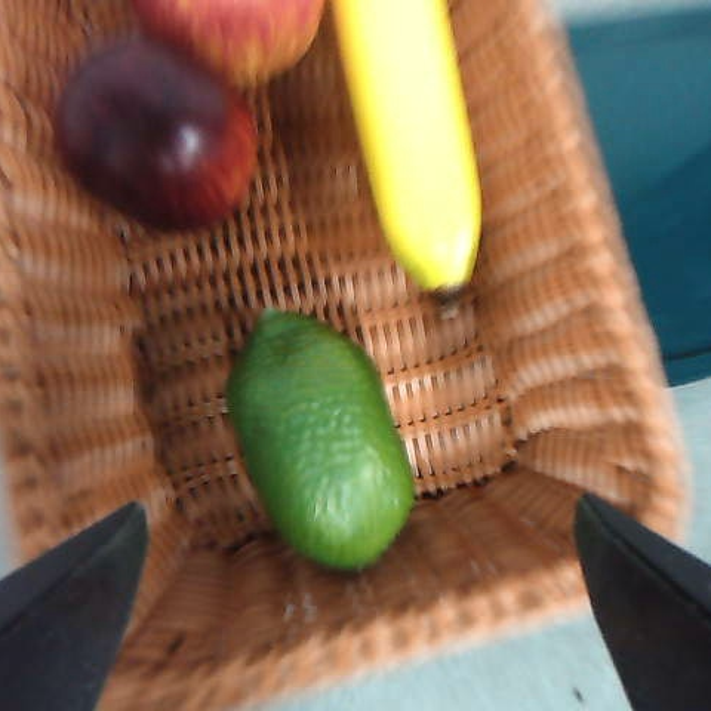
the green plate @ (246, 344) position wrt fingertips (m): Not in frame.
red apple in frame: Y.
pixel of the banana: (409, 139)
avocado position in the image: (319, 437)
